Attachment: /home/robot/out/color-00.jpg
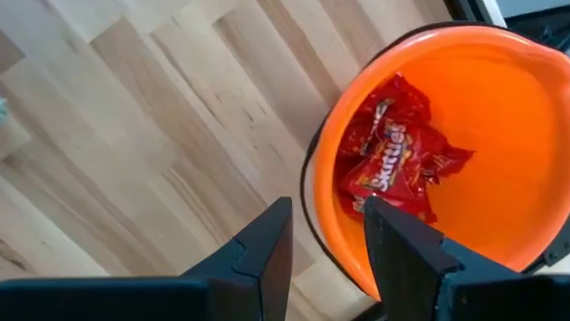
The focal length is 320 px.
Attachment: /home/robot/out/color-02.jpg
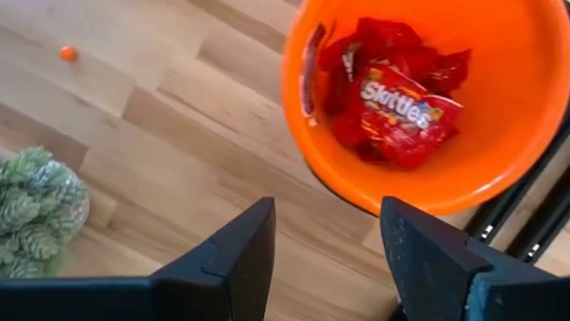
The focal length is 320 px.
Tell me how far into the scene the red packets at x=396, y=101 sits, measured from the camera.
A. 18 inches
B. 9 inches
B. 9 inches

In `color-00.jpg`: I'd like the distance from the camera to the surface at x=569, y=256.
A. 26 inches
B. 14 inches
B. 14 inches

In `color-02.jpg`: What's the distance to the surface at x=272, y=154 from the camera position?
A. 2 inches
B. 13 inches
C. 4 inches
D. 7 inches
B. 13 inches

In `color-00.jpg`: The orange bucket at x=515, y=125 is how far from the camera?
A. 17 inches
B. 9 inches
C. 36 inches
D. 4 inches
B. 9 inches

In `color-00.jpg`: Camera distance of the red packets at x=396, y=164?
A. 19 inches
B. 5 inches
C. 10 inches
C. 10 inches

